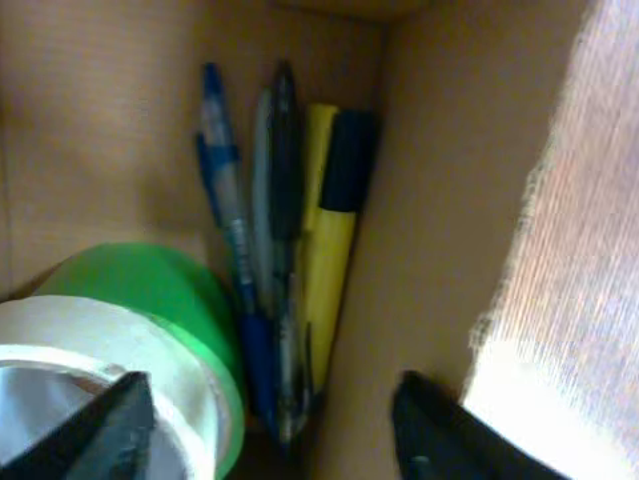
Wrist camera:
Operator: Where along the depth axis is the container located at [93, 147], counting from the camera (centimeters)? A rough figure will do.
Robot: about 15 centimeters
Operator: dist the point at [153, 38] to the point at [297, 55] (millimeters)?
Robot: about 50 millimeters
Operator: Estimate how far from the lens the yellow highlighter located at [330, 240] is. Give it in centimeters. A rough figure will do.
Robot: about 15 centimeters
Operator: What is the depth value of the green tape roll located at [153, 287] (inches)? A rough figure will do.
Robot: about 5 inches
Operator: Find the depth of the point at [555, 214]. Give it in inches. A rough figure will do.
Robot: about 7 inches
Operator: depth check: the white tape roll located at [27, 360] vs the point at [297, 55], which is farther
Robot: the point at [297, 55]
